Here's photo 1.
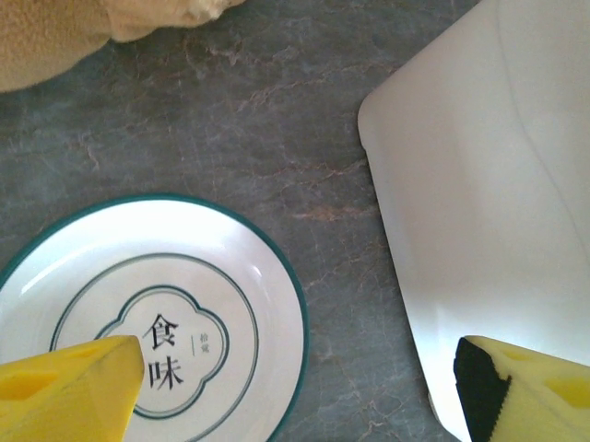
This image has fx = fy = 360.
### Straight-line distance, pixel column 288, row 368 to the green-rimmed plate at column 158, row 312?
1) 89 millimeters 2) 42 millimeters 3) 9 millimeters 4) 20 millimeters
1

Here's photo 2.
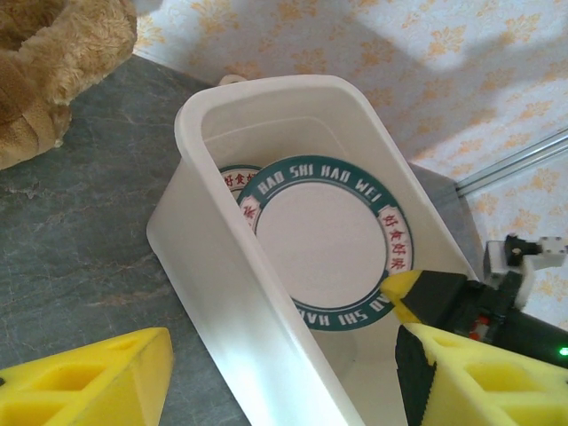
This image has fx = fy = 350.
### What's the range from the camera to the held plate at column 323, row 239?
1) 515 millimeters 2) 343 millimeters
2

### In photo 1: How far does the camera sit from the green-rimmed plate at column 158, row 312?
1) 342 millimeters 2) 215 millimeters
2

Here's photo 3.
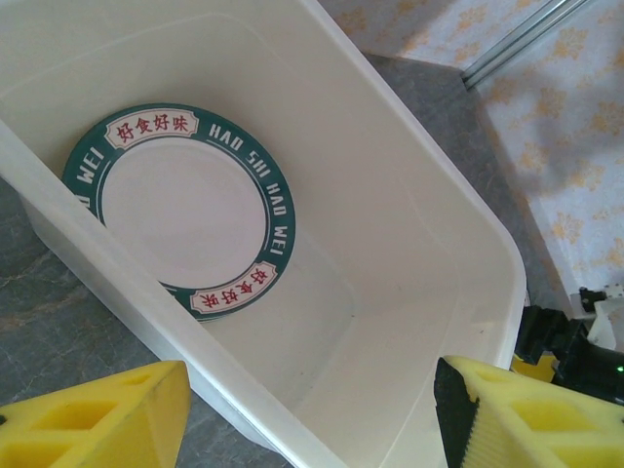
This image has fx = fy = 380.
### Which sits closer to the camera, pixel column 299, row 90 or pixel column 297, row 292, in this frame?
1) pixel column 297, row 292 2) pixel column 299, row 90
2

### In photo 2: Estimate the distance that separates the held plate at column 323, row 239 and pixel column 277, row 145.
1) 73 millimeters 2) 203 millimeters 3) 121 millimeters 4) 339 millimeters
3

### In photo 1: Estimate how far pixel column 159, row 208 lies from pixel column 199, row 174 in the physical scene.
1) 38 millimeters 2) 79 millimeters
1

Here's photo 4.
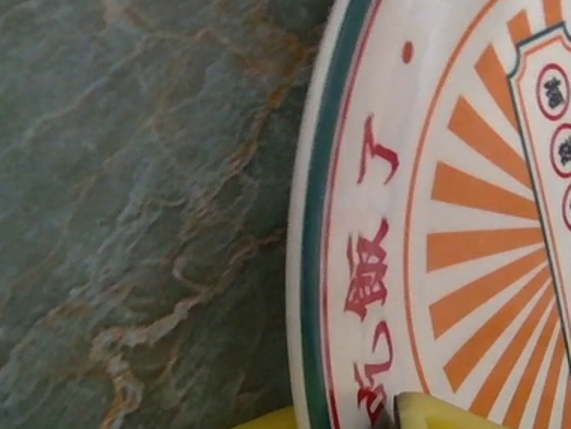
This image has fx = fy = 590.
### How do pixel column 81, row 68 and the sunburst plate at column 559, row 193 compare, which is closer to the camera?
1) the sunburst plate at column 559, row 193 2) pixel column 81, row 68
2

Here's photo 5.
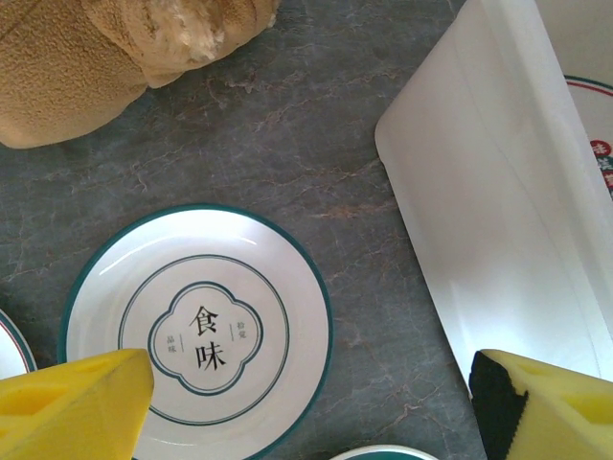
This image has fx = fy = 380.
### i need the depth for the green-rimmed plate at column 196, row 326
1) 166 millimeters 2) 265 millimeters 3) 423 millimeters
2

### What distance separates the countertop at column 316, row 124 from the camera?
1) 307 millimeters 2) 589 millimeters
1

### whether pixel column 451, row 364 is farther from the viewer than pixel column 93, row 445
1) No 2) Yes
2

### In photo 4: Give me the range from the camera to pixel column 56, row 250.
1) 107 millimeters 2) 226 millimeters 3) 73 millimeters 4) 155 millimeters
3

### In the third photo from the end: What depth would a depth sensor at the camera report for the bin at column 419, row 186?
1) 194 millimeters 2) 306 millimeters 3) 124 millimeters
2

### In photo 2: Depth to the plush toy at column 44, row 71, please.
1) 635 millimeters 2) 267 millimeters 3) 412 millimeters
2

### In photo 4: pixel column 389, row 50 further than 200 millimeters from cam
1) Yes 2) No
2

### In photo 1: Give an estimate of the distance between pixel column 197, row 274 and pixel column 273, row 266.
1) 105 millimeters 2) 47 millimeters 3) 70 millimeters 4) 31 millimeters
2

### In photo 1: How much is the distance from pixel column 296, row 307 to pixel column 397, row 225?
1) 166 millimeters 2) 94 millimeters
2

